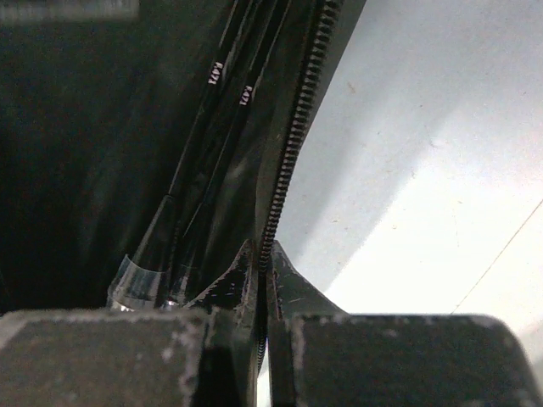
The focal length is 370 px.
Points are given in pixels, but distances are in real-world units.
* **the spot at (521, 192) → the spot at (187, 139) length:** 18.7 cm
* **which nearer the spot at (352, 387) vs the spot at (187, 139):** The spot at (352, 387)
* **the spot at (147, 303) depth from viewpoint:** 21.0 cm
